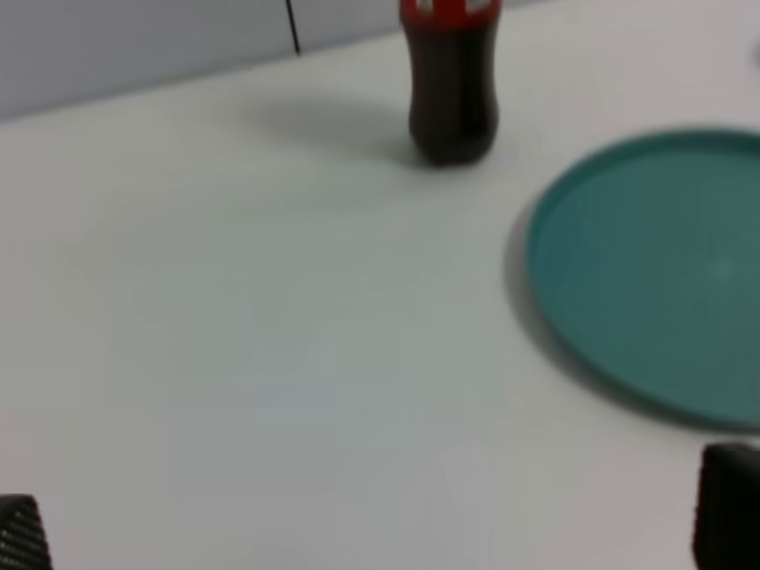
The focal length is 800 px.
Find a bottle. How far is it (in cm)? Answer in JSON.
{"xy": [450, 21], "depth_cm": 47.4}
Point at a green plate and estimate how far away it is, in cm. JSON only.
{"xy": [644, 240], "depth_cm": 48.9}
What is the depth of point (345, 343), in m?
0.476
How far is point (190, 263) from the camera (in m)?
0.541
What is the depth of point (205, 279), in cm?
52.9
